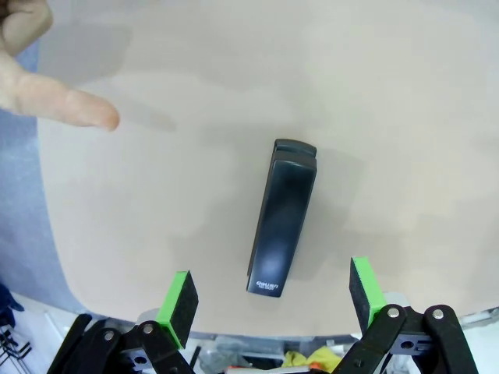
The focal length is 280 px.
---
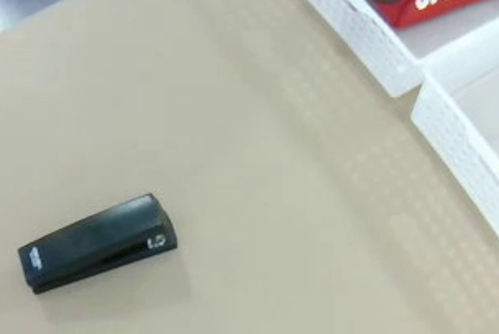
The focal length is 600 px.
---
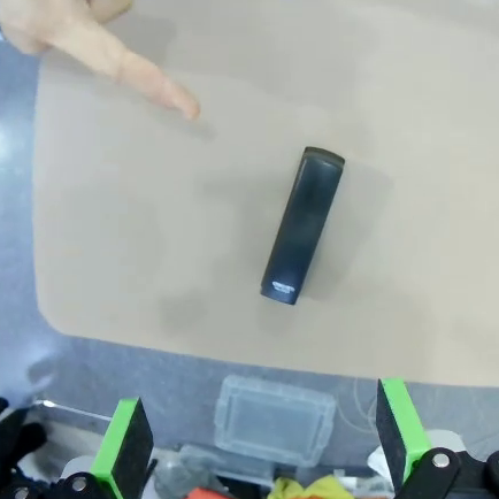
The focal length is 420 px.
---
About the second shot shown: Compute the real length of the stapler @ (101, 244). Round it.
5 in.

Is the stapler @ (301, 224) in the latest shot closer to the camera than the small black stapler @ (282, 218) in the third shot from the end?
No.

